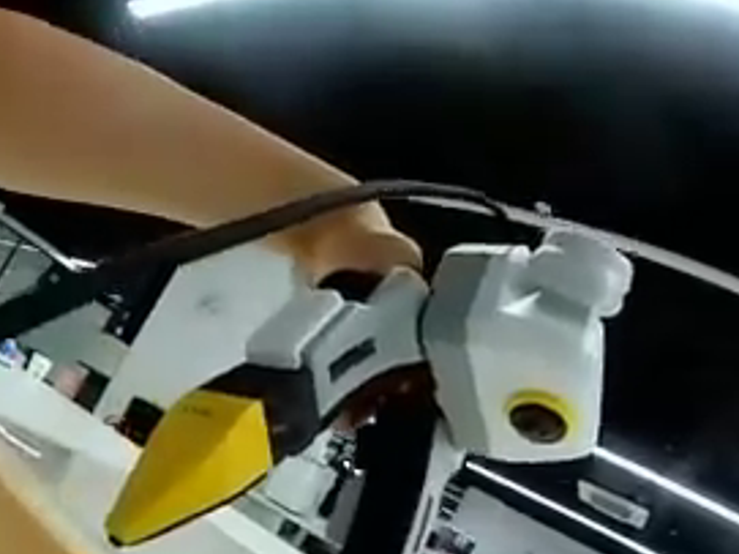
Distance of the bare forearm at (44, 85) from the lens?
0.21 m.

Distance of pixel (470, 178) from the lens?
3.22 m.

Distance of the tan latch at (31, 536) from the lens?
0.10 m.

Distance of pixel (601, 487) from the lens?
5.47 m.

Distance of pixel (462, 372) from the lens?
0.19 m.

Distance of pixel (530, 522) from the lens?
5.45 m.

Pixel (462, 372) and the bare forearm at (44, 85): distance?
0.20 m.

